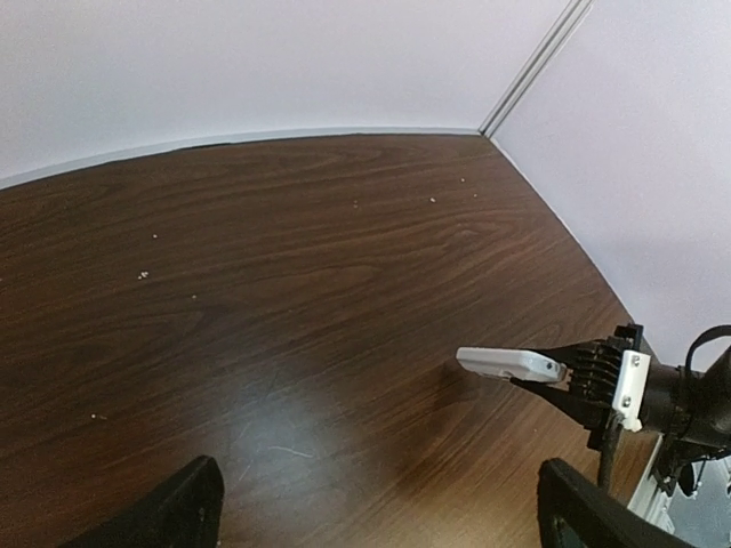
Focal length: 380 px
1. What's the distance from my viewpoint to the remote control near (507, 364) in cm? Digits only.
30.0
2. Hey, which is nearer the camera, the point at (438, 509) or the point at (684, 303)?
point at (438, 509)
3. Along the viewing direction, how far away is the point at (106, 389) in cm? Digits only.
25.4
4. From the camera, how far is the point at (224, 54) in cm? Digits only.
38.3
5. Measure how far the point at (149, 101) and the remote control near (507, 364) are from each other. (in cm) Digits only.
48.2
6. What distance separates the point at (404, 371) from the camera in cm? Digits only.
38.3
